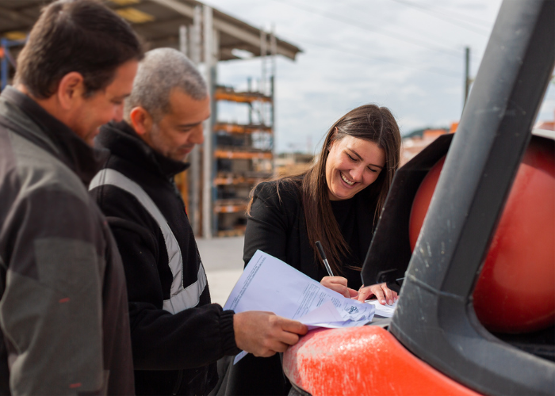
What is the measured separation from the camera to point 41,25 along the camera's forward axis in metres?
1.06

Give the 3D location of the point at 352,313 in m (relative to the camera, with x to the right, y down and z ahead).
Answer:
(0.23, 0.35, 1.42)

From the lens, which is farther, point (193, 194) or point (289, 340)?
point (193, 194)

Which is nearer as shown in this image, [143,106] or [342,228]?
[143,106]

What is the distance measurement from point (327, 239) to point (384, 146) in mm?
530

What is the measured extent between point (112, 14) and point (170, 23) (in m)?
12.0

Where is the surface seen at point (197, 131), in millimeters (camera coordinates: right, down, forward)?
(-250, -206, 1460)

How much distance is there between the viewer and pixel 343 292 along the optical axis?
1747mm

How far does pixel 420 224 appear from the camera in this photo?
44.9 inches

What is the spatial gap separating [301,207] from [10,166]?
4.86 ft

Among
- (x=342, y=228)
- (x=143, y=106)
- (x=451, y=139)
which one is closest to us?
(x=451, y=139)

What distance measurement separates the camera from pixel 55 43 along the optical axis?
104cm

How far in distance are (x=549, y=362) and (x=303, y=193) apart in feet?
5.02

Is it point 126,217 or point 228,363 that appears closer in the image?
point 126,217

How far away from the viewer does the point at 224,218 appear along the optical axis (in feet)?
40.7

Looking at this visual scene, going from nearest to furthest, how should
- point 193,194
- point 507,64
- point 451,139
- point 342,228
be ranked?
point 507,64 < point 451,139 < point 342,228 < point 193,194

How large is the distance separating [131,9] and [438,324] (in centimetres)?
1172

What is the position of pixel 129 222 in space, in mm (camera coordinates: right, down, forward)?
(-407, 69, 1292)

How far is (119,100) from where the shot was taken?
1.14m

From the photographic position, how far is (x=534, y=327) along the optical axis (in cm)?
102

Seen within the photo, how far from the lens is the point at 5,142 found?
971 mm

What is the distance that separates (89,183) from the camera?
3.70 ft

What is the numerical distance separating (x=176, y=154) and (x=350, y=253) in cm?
112
